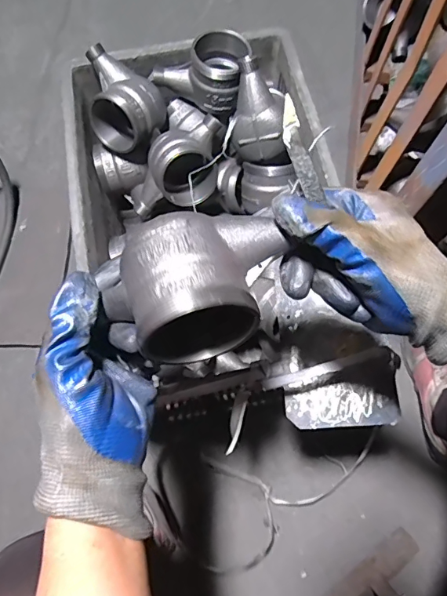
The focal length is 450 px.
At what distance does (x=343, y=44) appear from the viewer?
38.54 inches

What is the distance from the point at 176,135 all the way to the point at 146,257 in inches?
14.05

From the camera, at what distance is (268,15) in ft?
3.296

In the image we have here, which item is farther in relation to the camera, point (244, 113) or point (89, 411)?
point (244, 113)

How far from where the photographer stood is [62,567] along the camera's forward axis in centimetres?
24.6

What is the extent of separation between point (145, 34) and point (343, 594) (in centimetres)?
110.0

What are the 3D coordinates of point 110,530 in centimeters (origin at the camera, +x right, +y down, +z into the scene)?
(-6.5, 13.4, 25.9)

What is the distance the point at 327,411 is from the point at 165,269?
11.31 inches

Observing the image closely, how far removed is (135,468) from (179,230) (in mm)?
149

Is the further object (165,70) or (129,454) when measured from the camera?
(165,70)

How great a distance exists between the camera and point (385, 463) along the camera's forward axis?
70.8 centimetres

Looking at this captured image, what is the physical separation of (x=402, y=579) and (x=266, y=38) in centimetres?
78.3

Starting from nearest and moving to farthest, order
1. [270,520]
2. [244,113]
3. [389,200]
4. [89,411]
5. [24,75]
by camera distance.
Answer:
[89,411], [389,200], [244,113], [270,520], [24,75]

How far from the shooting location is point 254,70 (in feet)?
1.807

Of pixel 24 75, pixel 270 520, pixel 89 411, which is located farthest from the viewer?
pixel 24 75

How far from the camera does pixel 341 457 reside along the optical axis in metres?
0.698

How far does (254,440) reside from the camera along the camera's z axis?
0.723m

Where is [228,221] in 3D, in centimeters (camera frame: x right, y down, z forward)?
(0.3, -4.9, 29.0)

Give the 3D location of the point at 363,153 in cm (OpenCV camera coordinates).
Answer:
(20.9, -21.6, 67.4)

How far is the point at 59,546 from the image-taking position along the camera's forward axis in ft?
0.817

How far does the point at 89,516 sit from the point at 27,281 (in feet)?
2.022

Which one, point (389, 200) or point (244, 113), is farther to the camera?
point (244, 113)

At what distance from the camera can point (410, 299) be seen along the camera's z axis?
0.269 meters
